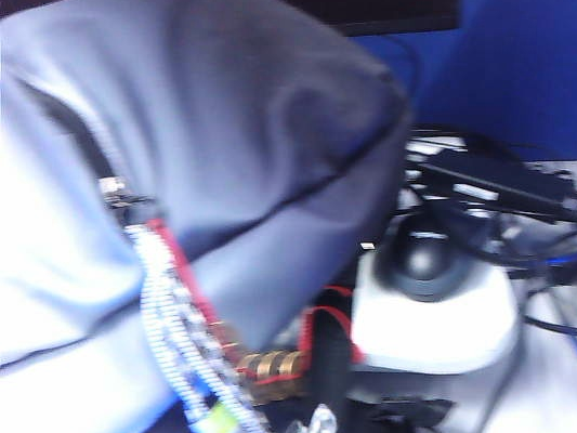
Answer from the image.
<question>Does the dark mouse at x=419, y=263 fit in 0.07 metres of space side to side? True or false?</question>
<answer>True</answer>
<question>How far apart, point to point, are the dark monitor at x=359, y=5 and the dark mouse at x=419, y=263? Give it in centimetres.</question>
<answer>~31.8 centimetres</answer>
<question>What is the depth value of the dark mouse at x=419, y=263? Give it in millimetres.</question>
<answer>~309 millimetres</answer>
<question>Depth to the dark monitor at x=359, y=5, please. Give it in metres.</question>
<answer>~0.502 metres</answer>
